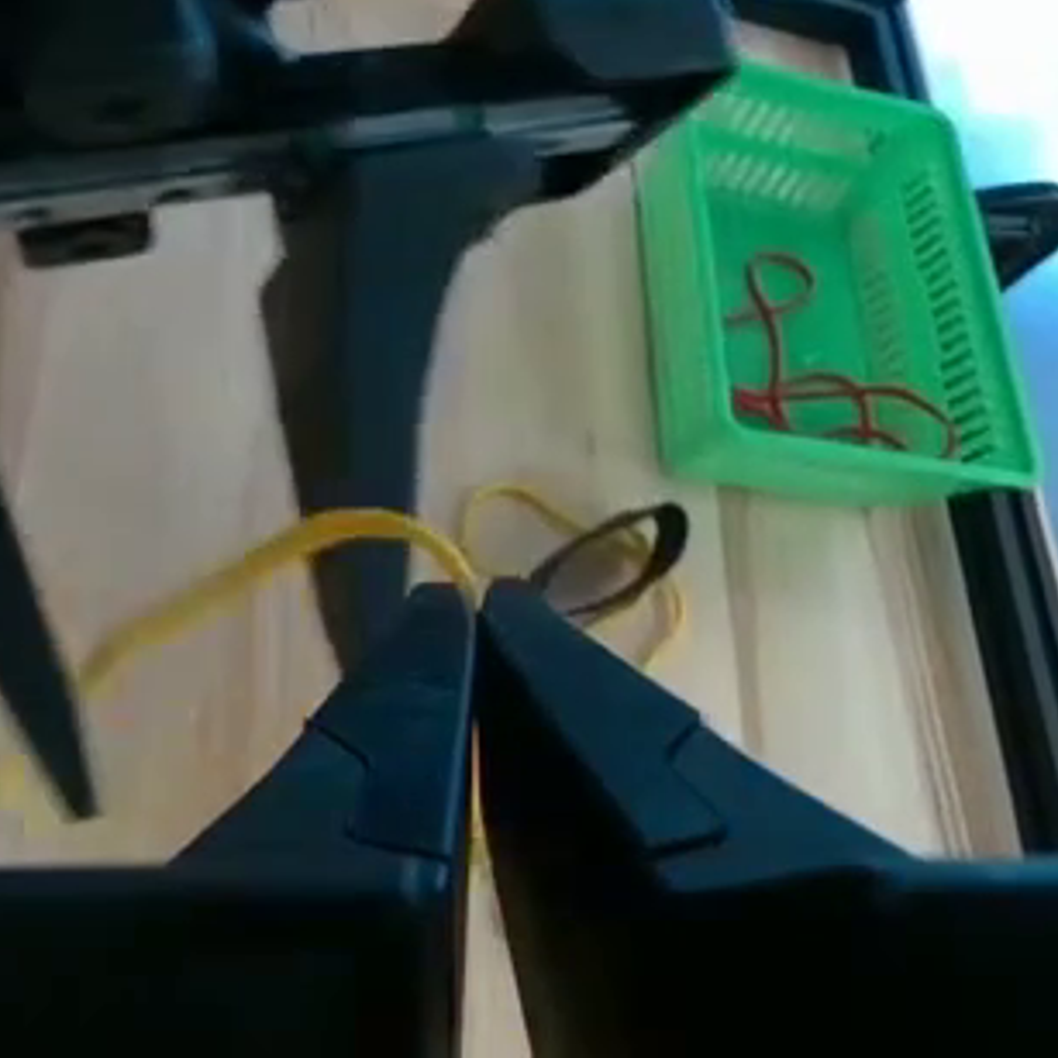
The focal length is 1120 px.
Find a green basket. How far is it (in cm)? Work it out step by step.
Location: (811, 167)
Opposite edges: (649, 301), (989, 268)
Size in the image = √((989 - 649)² + (301 - 268)²) = 342 px
Actual size ≈ 11.7 cm
Distance from the camera = focal length · actual size / size in the image = 1120 · 11.7 / 342 = 38.3 cm
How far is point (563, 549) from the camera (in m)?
0.339
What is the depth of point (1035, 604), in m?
0.368
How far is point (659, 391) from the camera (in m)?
0.377
